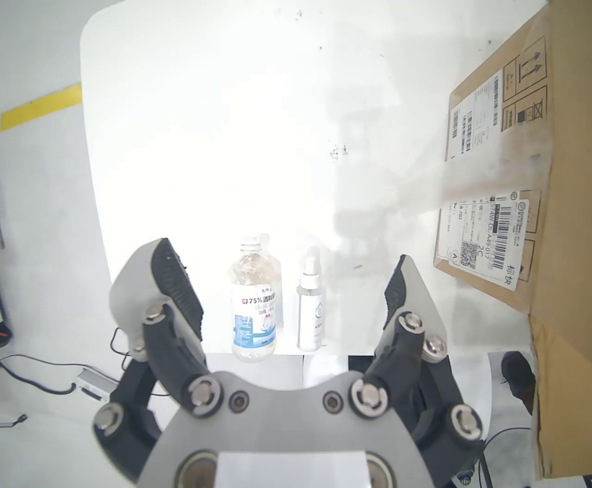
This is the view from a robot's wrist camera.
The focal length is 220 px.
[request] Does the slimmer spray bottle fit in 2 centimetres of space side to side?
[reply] No.
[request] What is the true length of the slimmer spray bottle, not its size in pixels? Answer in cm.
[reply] 15.5 centimetres.
